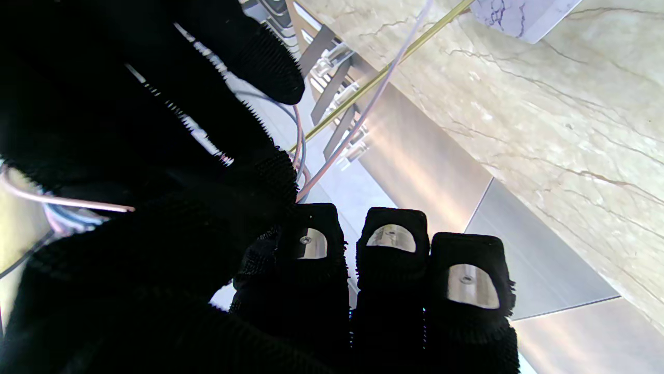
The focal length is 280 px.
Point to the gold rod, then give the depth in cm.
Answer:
(373, 82), 18.1 cm

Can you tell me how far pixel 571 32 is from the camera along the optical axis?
17.3cm

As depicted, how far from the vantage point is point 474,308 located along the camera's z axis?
0.06 m

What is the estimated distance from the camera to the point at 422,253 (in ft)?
0.26

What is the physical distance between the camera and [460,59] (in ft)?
0.94

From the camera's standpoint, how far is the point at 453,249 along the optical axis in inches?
3.03

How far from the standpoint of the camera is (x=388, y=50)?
1.376ft

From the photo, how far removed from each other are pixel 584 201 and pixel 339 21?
1.507 feet

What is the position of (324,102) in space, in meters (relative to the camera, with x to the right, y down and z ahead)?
(0.001, -0.193, 0.581)

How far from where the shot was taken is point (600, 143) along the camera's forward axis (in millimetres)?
211

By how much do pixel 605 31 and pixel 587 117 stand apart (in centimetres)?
6.9

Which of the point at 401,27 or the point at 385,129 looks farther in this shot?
the point at 385,129

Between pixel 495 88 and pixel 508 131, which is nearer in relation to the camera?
pixel 495 88

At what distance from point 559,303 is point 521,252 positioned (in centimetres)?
7.8

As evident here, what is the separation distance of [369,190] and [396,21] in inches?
10.53

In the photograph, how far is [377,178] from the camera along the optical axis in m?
0.52

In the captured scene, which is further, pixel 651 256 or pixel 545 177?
pixel 545 177

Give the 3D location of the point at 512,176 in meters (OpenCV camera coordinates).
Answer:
(0.240, -0.026, 0.360)
